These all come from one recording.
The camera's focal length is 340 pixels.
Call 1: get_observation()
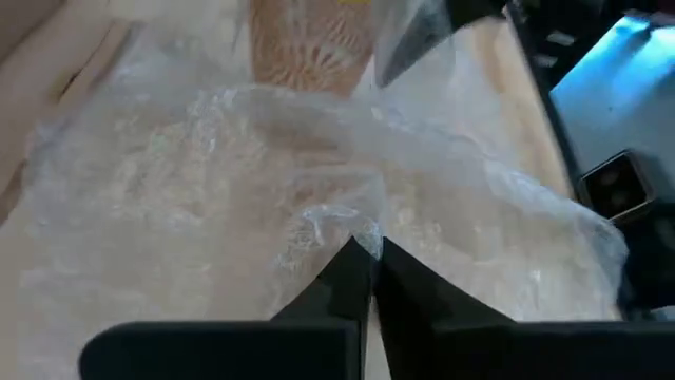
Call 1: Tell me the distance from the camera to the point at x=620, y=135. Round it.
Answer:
Maybe 172 centimetres.
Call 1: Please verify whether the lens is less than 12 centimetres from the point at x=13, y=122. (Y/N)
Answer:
N
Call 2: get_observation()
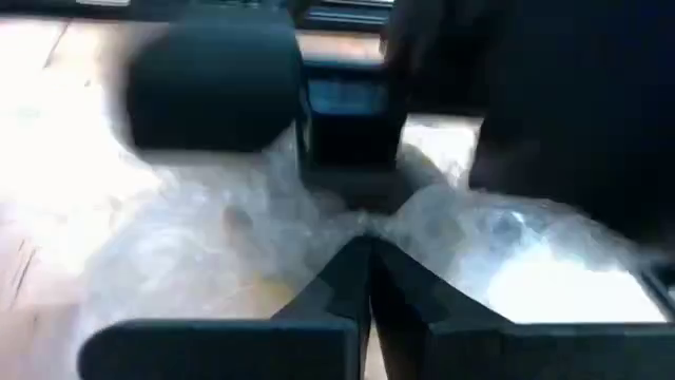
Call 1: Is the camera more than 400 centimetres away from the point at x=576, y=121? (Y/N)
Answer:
N
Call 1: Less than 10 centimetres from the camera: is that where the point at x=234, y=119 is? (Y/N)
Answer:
N
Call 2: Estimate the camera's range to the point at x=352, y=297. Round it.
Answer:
7 centimetres or so.
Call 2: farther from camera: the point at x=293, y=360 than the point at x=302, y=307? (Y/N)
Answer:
N
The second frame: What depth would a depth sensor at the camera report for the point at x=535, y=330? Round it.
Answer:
The camera is 3 centimetres from the point at x=535, y=330.
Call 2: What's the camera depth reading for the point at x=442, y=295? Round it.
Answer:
The depth is 7 centimetres.
